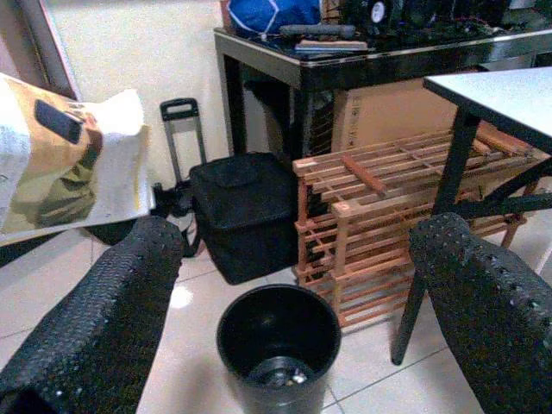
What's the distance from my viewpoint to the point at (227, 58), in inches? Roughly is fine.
49 inches or so.
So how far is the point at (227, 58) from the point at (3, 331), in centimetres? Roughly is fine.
Roughly 108 centimetres in a straight line.
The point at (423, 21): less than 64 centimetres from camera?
No
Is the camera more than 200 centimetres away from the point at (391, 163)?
No
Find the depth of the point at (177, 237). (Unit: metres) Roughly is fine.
Around 0.09 metres.
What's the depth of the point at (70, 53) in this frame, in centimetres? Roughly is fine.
113 centimetres or so.
